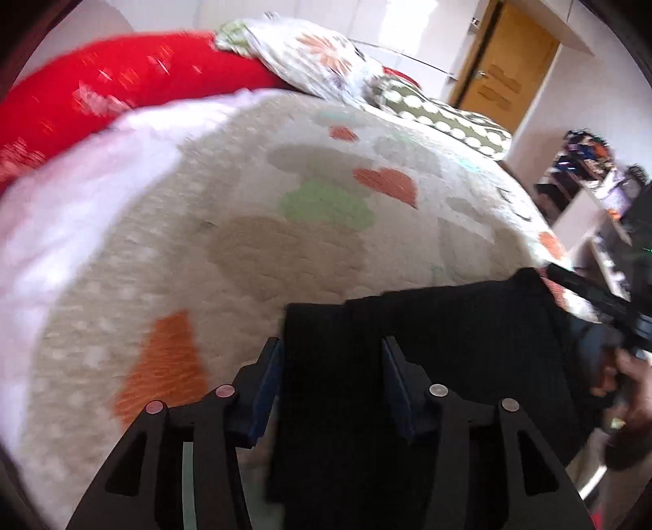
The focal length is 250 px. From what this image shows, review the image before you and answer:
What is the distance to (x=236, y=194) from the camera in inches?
10.13

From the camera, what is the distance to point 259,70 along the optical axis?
0.482 meters

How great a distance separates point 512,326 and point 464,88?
11.122 feet

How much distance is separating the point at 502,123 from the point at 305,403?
382.6 centimetres

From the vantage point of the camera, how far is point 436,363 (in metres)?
0.163

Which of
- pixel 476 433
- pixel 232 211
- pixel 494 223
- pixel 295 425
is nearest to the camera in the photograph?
pixel 476 433

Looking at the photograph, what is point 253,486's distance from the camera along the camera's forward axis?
0.350 feet

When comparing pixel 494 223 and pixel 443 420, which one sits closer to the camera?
pixel 443 420

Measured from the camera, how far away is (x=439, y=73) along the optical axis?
5.132 feet

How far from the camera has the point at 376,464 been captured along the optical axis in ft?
0.389

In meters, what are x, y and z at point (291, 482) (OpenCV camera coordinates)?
(-0.021, 0.119, 0.109)

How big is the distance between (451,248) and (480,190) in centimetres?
25.9

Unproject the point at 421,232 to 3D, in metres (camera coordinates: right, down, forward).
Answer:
(0.114, -0.055, 0.289)

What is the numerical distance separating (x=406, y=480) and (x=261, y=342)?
0.441 feet

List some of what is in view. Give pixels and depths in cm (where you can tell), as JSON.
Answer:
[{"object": "wooden door", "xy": [505, 78]}, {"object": "cream quilt", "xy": [253, 253], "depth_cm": 21.5}, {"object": "black pants", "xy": [428, 347], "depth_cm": 17.0}]

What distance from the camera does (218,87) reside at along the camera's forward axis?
45.3 cm

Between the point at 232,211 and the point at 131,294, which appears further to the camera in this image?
the point at 232,211

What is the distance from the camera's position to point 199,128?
34.7 centimetres
